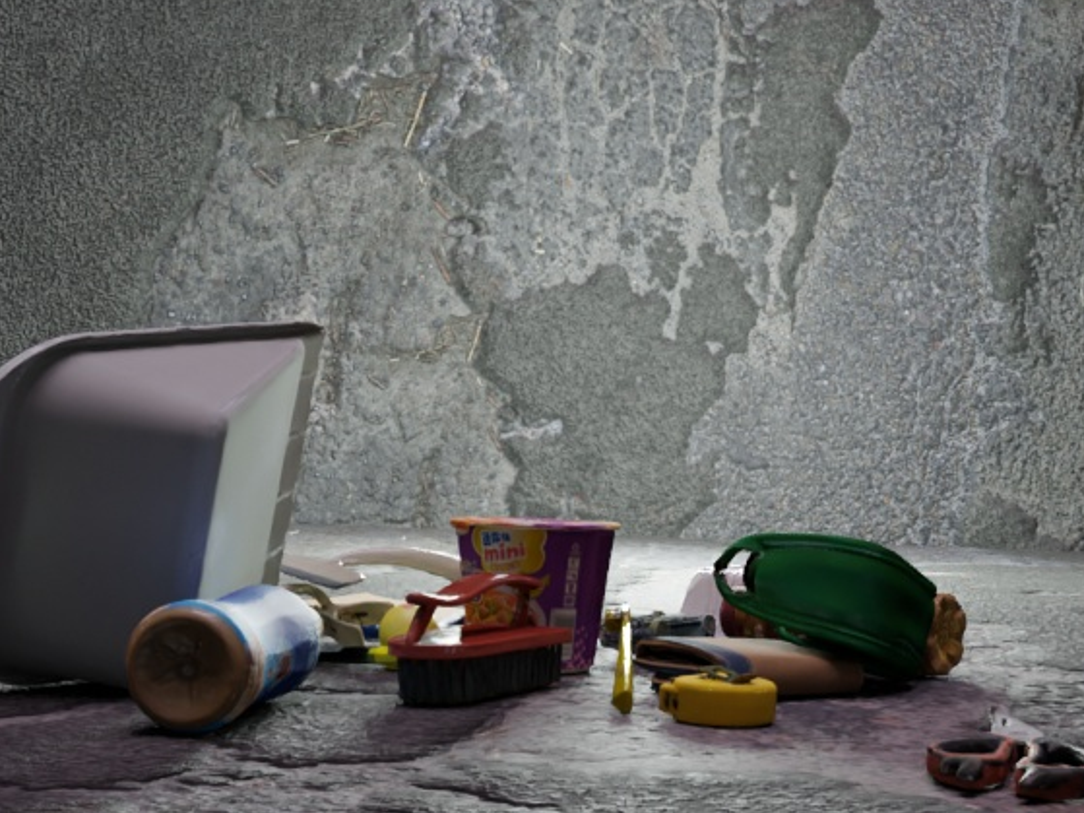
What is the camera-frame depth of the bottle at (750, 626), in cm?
124.2
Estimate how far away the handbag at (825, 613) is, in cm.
113.6
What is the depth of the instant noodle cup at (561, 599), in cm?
116.9
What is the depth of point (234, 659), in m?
0.926
